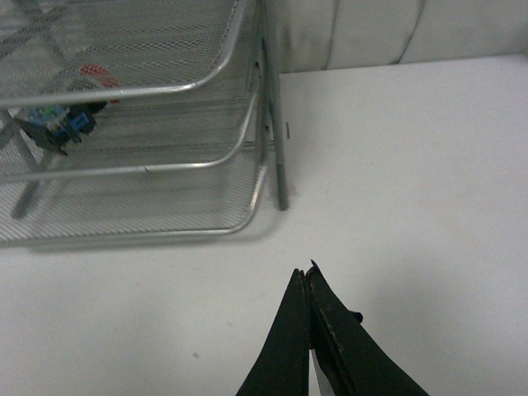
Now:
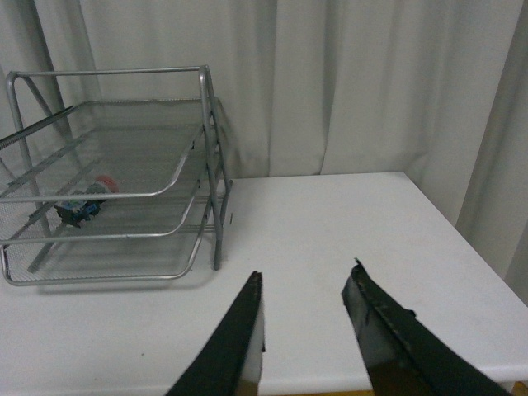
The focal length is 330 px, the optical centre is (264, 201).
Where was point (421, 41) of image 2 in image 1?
out of view
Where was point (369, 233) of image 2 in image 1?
[500, 147]
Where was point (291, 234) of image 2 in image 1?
[382, 152]
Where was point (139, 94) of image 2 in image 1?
out of view
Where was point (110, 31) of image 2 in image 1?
out of view
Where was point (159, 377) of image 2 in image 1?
out of view
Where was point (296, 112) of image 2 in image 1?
out of view
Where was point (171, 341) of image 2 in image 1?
[235, 332]
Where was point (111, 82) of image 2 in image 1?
out of view
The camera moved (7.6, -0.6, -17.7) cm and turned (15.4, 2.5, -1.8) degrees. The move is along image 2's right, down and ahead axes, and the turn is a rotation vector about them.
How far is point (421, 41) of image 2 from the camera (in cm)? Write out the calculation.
Match in image 1: out of view, so can't triangulate
Depth ≈ 60.8 cm
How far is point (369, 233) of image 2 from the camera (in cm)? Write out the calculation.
Match in image 1: (500, 147)
Lens distortion: small
With the camera's turn undone = (500, 147) rotated by (-15.4, -2.5, 1.8) degrees = (478, 244)
Shift in x = 478 − 369 = 109 px
Pixels from centre = 478 − 264 = 214 px
Depth = (focal length × move right − pixels from centre × move ahead) / shift = (330 × 7.6 − 214 × (-17.7)) / 109 = (2508 − (-3787.8)) / 109 = 6295.8 / 109 = 57.8 cm
